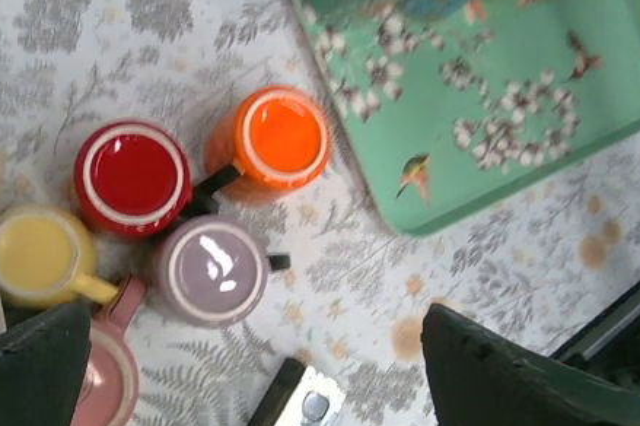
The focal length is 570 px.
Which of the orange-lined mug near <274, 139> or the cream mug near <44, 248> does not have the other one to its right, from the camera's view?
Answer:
the orange-lined mug
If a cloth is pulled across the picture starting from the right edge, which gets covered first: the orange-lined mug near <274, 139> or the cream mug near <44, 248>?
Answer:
the orange-lined mug
